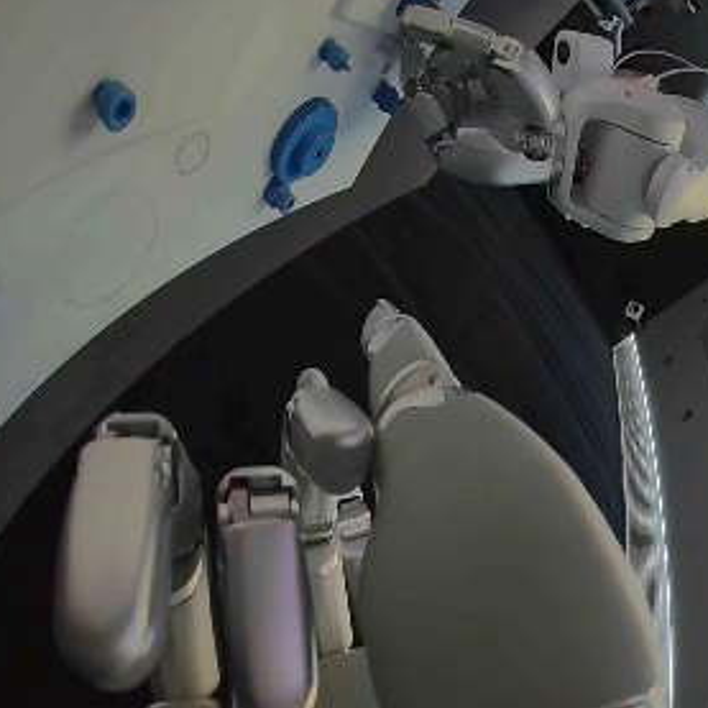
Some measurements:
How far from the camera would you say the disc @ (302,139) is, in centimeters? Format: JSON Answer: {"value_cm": 24.6}
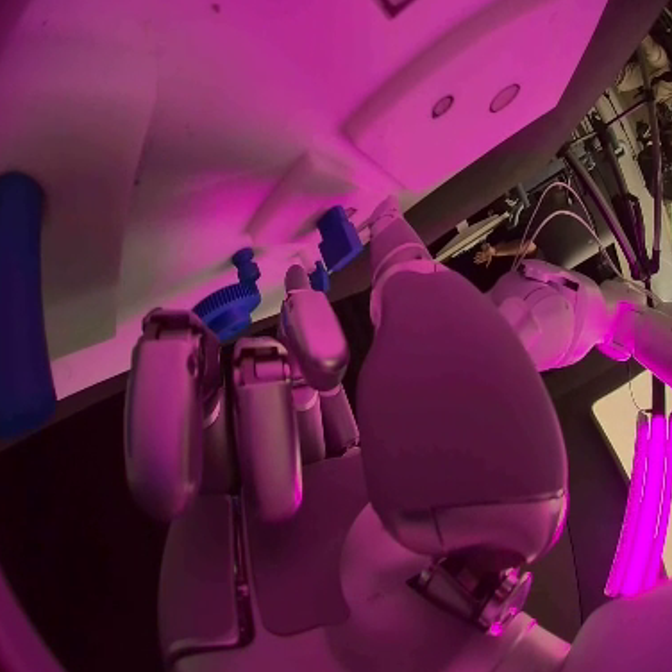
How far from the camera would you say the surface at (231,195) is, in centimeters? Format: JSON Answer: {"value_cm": 9.1}
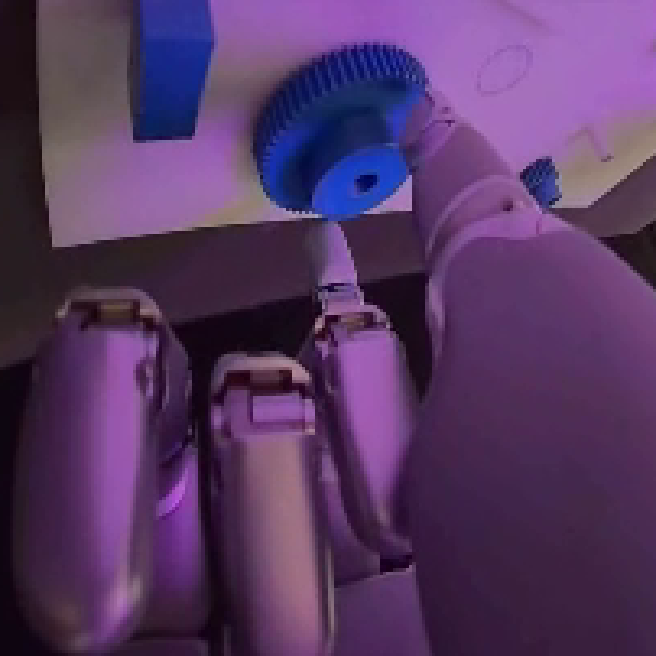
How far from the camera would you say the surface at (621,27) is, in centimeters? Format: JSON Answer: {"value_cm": 13.1}
